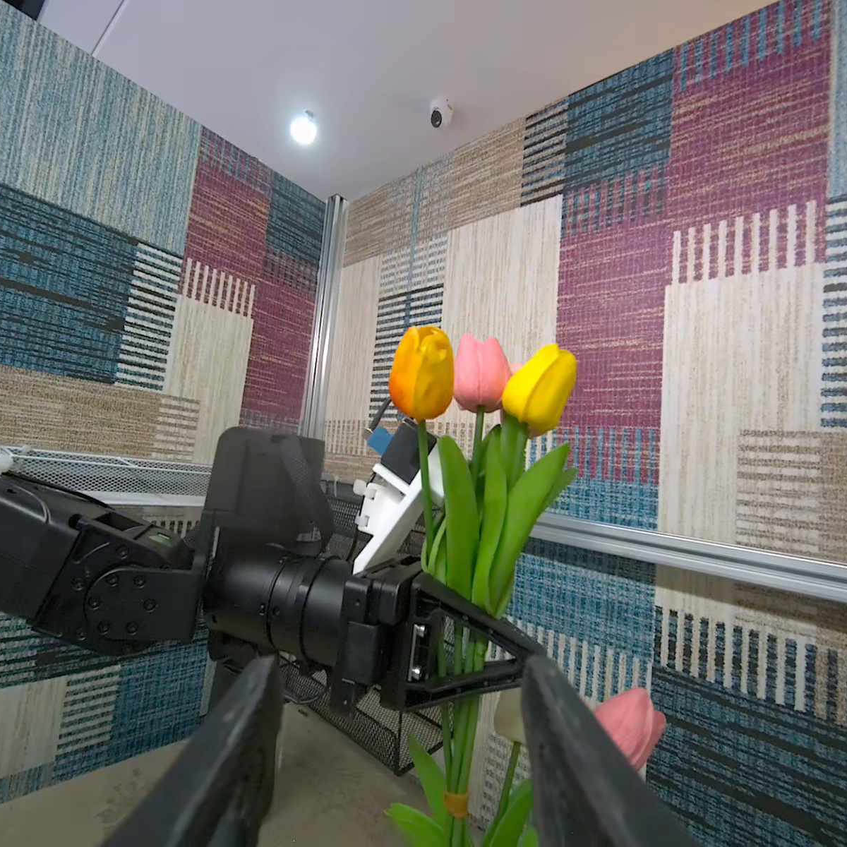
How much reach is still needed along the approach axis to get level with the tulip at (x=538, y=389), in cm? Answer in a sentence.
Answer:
To be level with the tulip at (x=538, y=389), the gripper must still advance 17.5 centimetres.
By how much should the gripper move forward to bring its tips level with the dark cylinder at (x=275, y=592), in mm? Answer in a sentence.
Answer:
Counting only the direction the gripper points, the dark cylinder at (x=275, y=592) is ahead of the jaw tips by 144 millimetres.
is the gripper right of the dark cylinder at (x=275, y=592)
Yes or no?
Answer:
Yes.
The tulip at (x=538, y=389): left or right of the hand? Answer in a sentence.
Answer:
To line up with the tulip at (x=538, y=389), the gripper must shift right.
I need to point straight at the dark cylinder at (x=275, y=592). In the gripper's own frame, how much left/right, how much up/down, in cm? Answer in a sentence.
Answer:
To line the gripper up with the dark cylinder at (x=275, y=592) in its own frame, it should move 7.1 centimetres to the left and 12.2 centimetres down.
